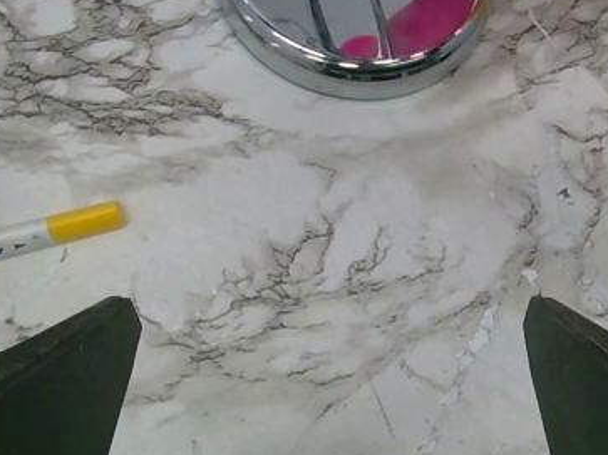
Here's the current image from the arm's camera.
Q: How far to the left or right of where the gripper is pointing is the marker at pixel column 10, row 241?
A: left: 14.5 cm
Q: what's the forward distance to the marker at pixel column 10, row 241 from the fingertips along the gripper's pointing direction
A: 9.6 cm
